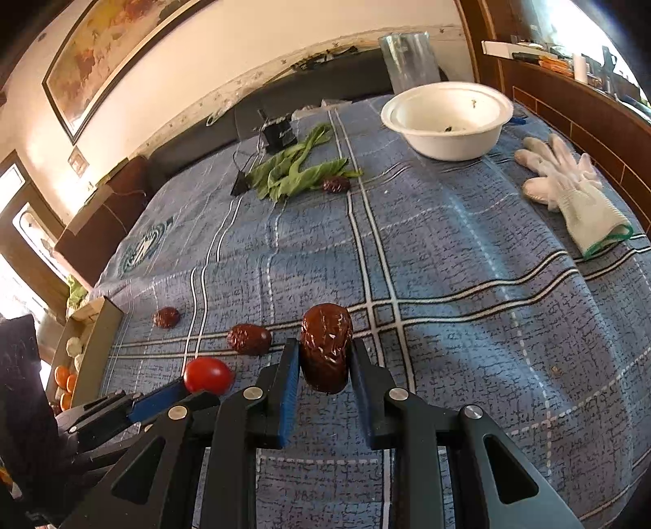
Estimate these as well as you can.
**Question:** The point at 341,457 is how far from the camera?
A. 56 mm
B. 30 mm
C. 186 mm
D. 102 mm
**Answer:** D. 102 mm

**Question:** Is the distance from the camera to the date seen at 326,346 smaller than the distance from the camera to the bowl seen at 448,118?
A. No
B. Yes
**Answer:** B. Yes

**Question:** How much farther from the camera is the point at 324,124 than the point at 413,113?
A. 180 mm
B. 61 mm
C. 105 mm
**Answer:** C. 105 mm

